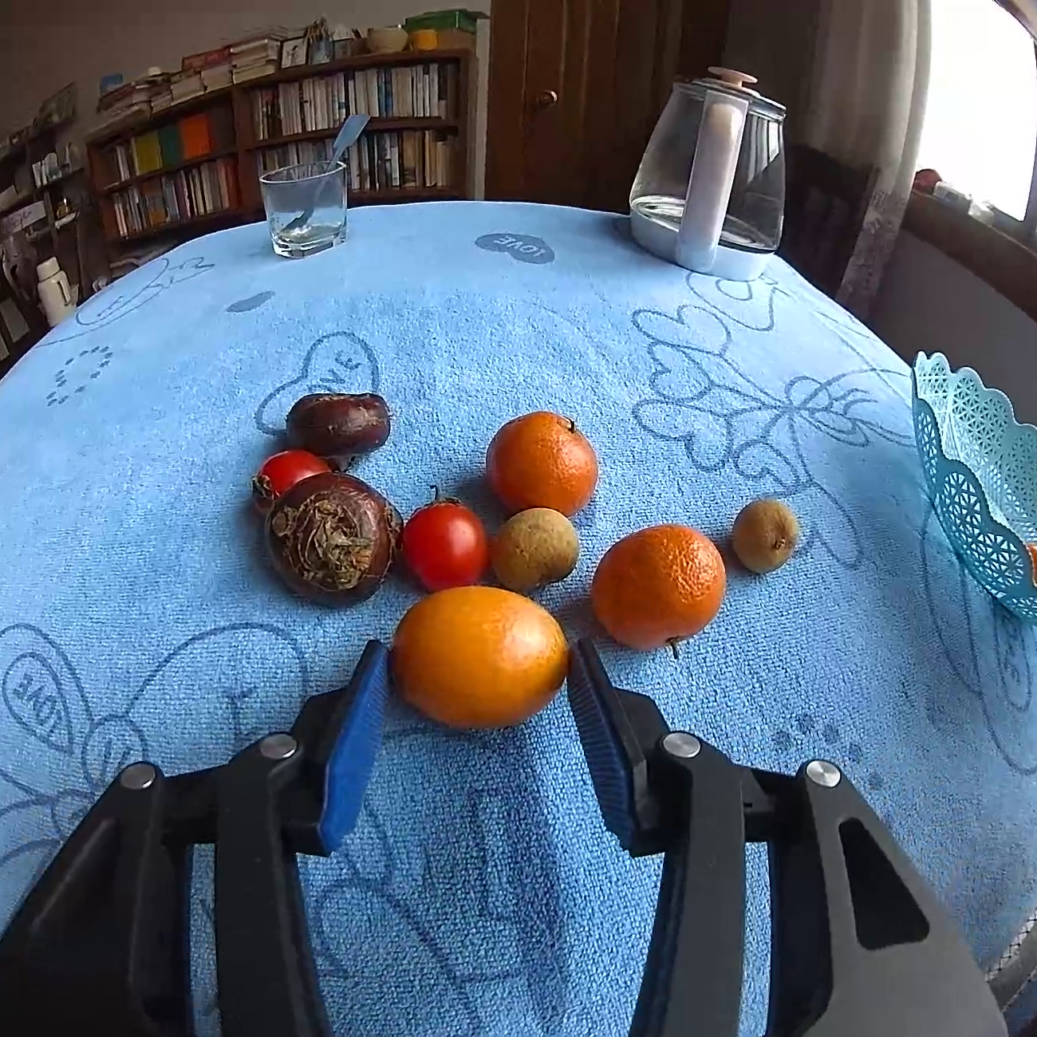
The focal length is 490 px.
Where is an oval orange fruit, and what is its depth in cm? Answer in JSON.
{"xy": [477, 656], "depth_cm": 11.0}
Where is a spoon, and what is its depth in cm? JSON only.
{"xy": [348, 135], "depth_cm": 27.2}
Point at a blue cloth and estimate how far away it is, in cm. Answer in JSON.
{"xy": [83, 610], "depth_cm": 13.6}
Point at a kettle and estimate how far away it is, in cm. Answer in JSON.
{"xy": [707, 192], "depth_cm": 27.2}
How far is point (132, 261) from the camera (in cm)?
149.5
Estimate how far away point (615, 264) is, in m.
0.342
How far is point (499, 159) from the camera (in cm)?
141.7
